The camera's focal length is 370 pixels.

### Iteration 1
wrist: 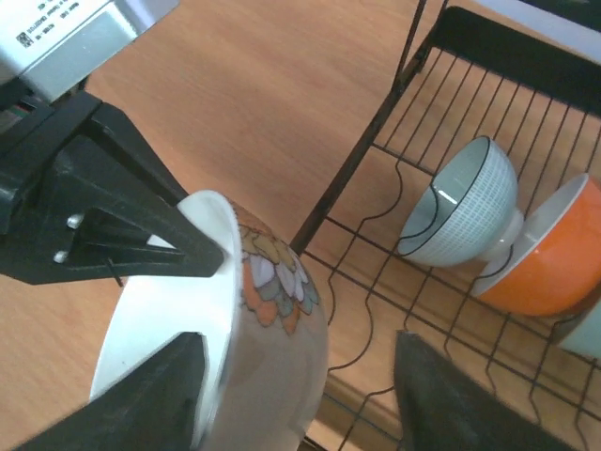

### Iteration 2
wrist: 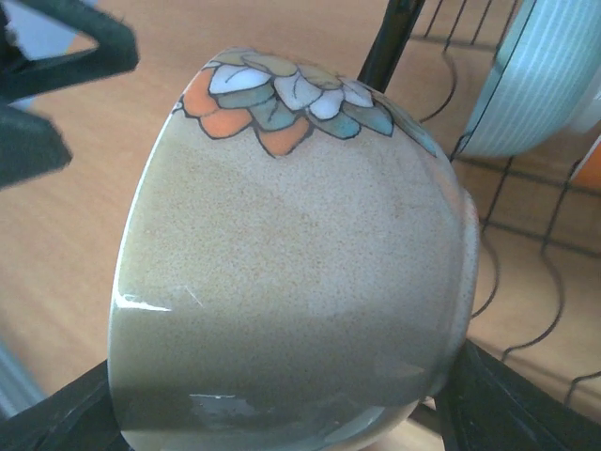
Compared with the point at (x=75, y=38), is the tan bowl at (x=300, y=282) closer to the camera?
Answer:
Yep
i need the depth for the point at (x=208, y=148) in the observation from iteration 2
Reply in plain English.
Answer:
Around 6.3 cm.
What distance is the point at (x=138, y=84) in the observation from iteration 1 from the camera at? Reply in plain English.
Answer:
Somewhere near 41.1 cm.
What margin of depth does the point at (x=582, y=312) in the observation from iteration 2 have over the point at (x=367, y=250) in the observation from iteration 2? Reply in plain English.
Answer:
Close to 16.4 cm.
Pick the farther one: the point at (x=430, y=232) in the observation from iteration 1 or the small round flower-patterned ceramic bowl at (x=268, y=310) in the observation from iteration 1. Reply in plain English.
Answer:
That's the point at (x=430, y=232) in the observation from iteration 1.
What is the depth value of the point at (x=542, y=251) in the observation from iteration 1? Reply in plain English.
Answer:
23.0 cm, roughly.
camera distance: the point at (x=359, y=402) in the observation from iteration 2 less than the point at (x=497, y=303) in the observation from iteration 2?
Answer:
Yep
